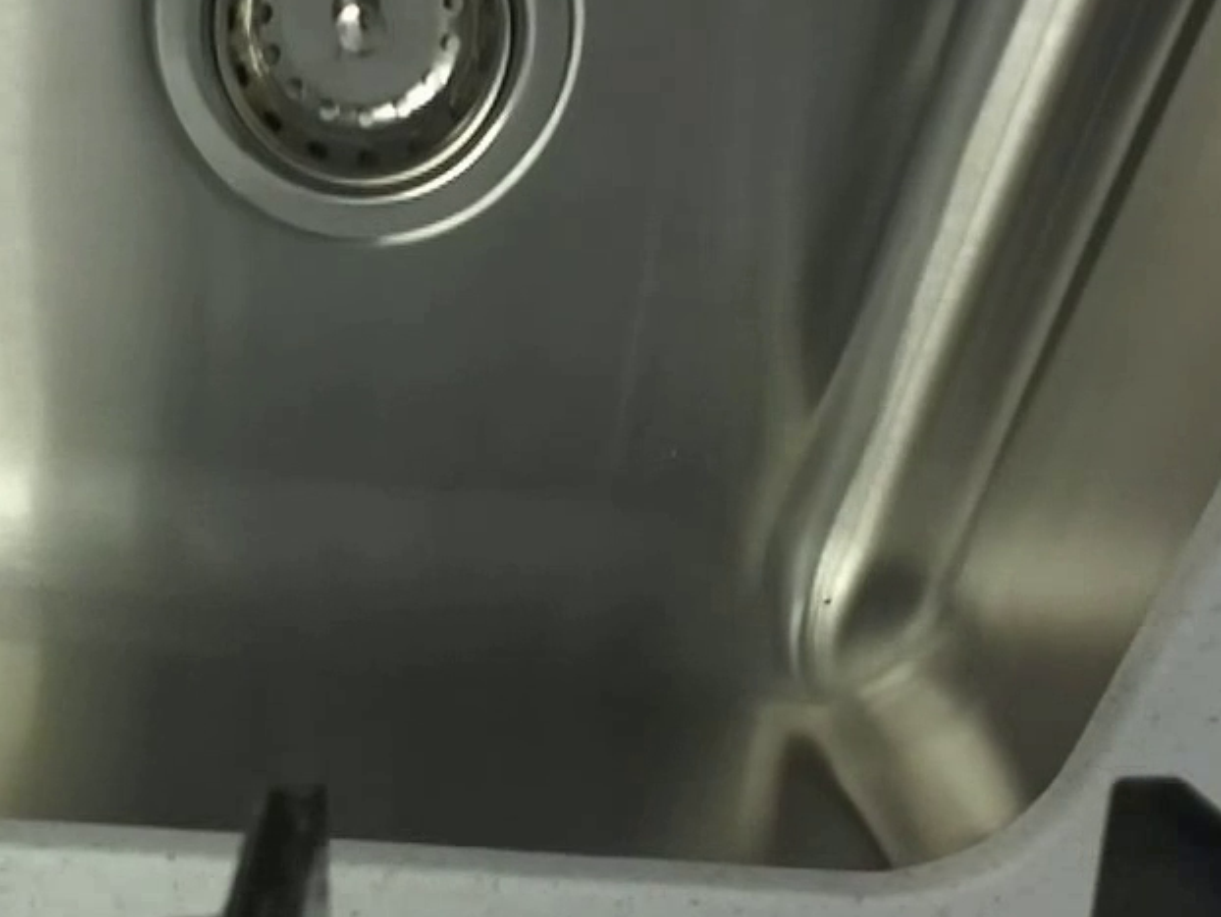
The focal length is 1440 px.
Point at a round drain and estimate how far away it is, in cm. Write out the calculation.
Location: (368, 50)
Opposite edges: (165, 87), (568, 87)
Span in pixels = 568 - 165 = 403 px
Real span: about 11.3 cm
Distance from the camera = focal length * real span / span in pixels = 1440 * 11.3 / 403 = 40.4 cm
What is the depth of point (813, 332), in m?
0.45
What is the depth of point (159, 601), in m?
0.47
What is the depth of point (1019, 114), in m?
0.41
